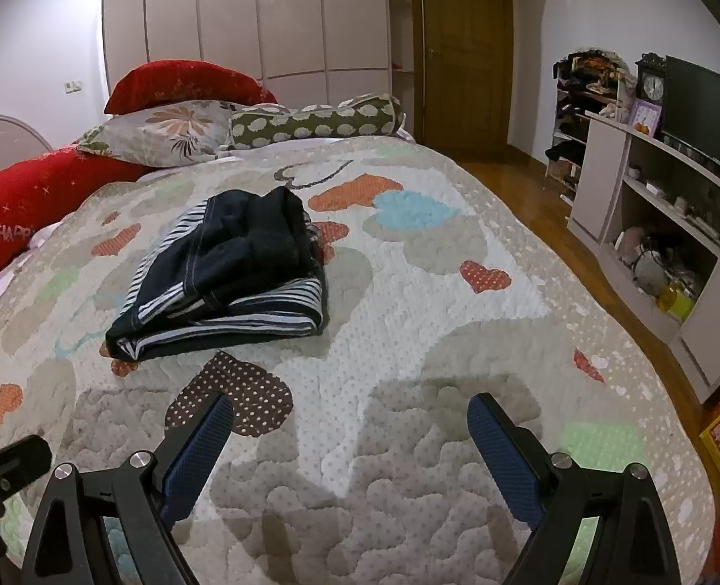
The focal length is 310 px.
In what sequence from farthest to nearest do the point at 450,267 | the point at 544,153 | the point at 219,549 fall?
the point at 544,153
the point at 450,267
the point at 219,549

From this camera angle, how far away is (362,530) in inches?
4.15

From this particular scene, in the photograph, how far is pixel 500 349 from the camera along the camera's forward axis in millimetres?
184

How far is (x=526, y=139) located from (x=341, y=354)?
3065 mm

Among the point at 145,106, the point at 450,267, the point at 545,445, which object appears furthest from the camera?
the point at 145,106

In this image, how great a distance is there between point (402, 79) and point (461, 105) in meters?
0.59

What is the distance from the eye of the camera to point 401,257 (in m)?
0.26

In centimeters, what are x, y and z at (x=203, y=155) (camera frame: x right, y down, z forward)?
(-37.5, -33.9, 63.6)

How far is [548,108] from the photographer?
191.7cm

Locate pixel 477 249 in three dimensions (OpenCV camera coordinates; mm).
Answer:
(111, -41, 276)

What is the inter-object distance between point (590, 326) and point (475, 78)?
9.673 feet

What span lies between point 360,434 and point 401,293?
0.378 ft

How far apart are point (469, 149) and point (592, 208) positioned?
5.744 ft

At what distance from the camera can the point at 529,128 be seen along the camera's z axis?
226.2cm

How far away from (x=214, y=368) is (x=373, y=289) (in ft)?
0.41

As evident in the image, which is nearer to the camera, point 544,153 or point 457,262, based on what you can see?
point 457,262

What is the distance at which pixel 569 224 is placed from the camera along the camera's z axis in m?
1.38

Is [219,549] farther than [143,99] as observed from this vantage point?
No

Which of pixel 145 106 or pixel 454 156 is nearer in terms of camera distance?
pixel 145 106

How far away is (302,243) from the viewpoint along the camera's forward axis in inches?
8.59

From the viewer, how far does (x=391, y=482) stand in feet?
0.41

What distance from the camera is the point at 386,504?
115mm

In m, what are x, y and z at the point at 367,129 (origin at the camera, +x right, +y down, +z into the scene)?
(0.019, -0.379, 0.652)
